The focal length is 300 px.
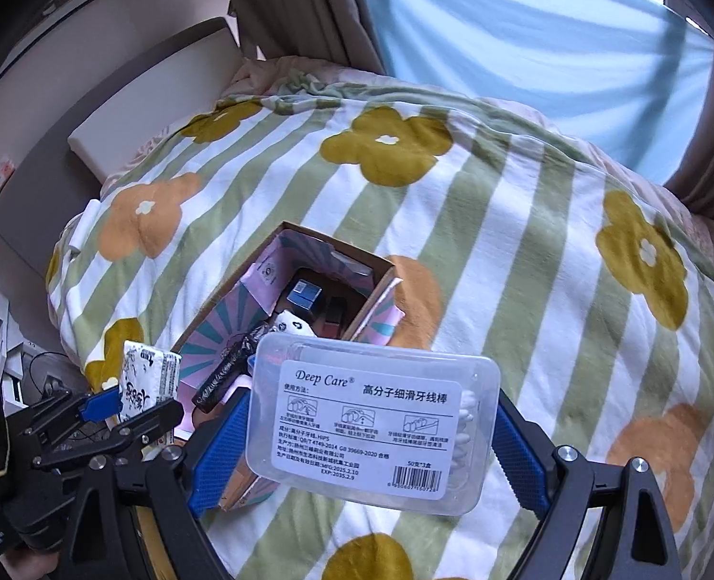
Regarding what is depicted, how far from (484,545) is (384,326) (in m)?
0.321

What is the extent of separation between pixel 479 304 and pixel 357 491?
35.1 cm

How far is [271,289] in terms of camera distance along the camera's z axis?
0.400 metres

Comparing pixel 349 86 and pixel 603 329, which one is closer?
pixel 603 329

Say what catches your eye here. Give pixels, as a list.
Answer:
- clear floss-pick case [371, 422]

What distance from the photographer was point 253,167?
55.6cm

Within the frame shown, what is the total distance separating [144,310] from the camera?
0.448 m

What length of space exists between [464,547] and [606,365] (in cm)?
31.7

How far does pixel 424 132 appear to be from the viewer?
549mm

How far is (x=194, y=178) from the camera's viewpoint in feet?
1.883

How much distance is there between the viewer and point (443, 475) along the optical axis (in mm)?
79

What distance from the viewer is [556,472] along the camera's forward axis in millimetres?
59

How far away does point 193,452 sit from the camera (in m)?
0.070

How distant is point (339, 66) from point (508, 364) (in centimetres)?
97.3

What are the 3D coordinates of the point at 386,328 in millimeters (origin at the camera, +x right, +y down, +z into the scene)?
(37, 49, 371)

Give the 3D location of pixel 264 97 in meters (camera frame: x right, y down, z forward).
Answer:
(-0.287, -0.596, 0.722)

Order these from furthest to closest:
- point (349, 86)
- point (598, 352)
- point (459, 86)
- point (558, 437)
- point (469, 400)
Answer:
point (459, 86)
point (349, 86)
point (598, 352)
point (558, 437)
point (469, 400)

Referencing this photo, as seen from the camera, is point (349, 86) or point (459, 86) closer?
point (349, 86)
